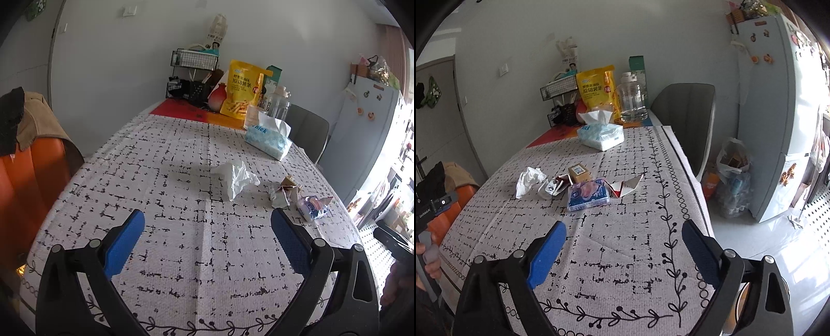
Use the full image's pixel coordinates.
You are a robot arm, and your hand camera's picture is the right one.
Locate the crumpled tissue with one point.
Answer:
(528, 181)

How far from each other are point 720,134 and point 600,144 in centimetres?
104.4

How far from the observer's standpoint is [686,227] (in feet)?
0.321

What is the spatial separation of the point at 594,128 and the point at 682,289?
0.455m

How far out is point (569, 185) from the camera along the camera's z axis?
1.080 feet

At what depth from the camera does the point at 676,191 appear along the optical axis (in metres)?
0.268

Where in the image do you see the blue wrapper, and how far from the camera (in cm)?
[588, 195], 26.2 cm

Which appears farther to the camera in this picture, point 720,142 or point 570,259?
point 720,142

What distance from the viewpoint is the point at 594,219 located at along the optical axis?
0.243 meters

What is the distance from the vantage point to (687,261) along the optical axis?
160 mm

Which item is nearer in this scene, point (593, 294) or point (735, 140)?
point (593, 294)

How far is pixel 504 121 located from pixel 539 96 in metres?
0.451

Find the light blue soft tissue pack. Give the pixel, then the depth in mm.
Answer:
(601,134), 435 mm

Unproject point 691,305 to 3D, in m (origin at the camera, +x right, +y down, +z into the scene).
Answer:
(0.072, 0.133, 0.113)

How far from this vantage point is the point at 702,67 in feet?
2.597

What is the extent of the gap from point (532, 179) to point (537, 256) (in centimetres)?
32.5

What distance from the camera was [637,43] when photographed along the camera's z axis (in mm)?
753

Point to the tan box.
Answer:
(578, 172)

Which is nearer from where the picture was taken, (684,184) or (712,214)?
(684,184)

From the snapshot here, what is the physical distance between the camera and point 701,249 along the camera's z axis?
75 millimetres

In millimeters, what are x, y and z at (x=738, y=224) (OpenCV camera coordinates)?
(850, 342, 901)
